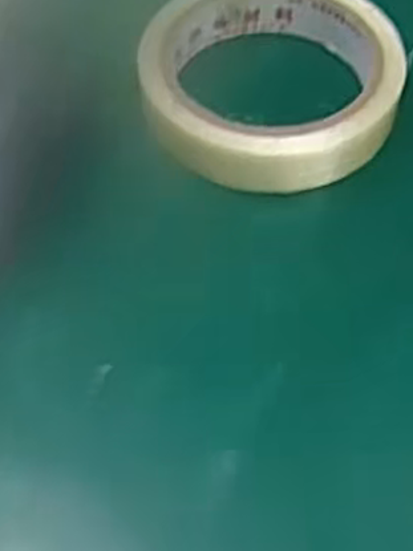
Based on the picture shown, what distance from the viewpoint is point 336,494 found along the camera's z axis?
276 millimetres

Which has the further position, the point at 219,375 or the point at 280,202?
the point at 280,202

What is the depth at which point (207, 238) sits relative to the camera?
331 millimetres

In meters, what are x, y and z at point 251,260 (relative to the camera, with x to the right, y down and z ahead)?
(0.016, -0.005, 0.327)

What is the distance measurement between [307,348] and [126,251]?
2.83 inches

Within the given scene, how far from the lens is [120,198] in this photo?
33.6cm

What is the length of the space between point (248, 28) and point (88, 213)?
0.394ft

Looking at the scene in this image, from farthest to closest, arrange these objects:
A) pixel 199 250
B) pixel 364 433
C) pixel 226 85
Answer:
1. pixel 226 85
2. pixel 199 250
3. pixel 364 433

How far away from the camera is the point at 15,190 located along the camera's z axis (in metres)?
0.328

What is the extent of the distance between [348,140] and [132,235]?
86 millimetres

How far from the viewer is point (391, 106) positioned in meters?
0.354

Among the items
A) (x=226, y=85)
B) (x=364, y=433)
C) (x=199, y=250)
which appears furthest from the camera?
(x=226, y=85)

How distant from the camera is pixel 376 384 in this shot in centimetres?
29.8

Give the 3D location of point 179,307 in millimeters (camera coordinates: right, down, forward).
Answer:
(-9, 11, 317)

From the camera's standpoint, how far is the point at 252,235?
332mm

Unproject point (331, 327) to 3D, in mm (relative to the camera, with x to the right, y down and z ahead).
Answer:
(41, 17, 311)

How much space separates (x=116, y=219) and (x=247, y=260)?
4.9cm

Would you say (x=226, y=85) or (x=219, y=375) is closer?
(x=219, y=375)

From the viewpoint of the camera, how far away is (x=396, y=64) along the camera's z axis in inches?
14.18

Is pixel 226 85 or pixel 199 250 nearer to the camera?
pixel 199 250

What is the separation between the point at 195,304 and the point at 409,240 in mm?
80

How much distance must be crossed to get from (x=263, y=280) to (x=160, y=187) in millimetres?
52

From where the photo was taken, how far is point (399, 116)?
14.53 inches
